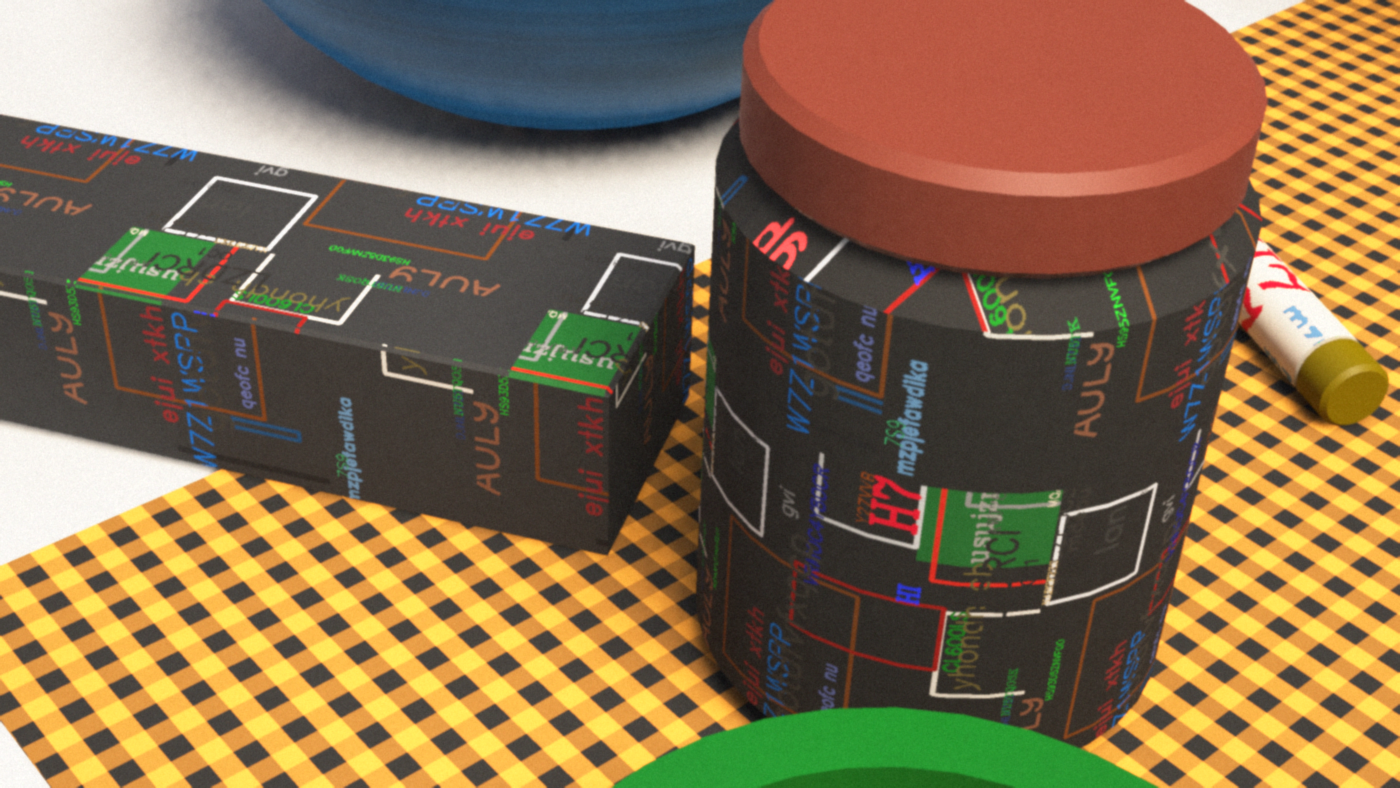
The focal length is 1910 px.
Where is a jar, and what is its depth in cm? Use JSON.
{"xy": [968, 349], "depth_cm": 23.9}
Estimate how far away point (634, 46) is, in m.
0.392
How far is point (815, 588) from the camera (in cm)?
27.1
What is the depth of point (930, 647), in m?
0.269
